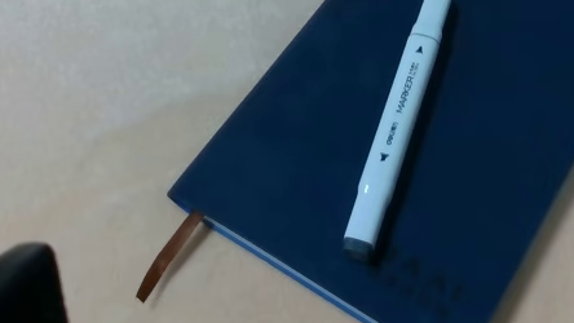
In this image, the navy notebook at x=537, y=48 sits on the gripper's right.
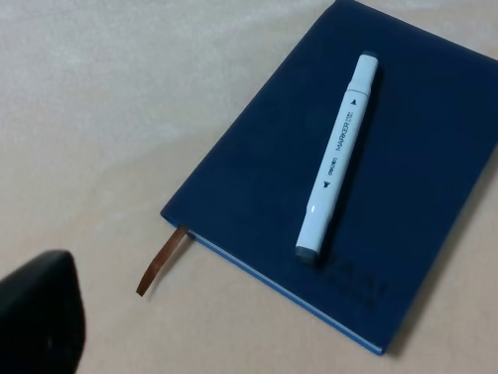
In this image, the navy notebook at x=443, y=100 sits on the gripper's right.
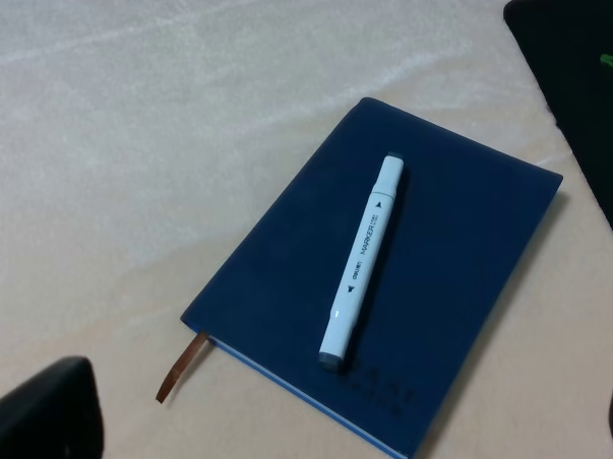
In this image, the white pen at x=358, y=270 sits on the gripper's right.
